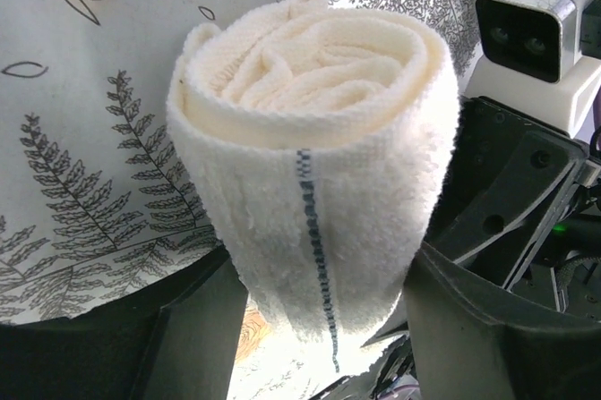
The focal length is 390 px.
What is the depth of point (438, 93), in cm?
7.5
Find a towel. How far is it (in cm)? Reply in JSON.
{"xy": [328, 196], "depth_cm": 7.5}
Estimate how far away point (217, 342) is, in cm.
10.0
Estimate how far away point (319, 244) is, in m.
0.09
